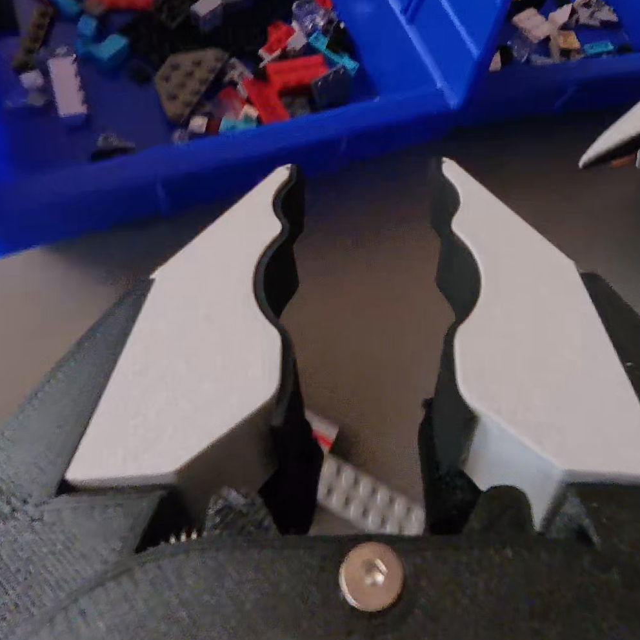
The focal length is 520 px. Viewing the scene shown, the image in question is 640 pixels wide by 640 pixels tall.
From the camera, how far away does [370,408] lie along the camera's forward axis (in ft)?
0.778

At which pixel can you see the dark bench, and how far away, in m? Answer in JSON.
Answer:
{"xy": [354, 344], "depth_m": 0.243}

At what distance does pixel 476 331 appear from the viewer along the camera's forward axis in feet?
0.269

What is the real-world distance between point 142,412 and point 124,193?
0.139 meters

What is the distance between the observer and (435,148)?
28.1 centimetres

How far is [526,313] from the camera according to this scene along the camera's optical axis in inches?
3.30

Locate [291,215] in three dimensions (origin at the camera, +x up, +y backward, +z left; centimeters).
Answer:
(2.6, -12.2, 0.6)

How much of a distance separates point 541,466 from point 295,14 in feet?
0.945

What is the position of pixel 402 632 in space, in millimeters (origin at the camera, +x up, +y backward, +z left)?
(-27, -52, -8)

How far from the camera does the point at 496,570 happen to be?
55 mm

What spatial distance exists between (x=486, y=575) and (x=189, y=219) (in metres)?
0.217

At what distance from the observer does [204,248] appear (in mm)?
102

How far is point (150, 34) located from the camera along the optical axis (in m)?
0.255

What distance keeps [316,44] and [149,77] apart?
9.2 cm

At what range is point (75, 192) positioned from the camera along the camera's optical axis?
18.4 centimetres
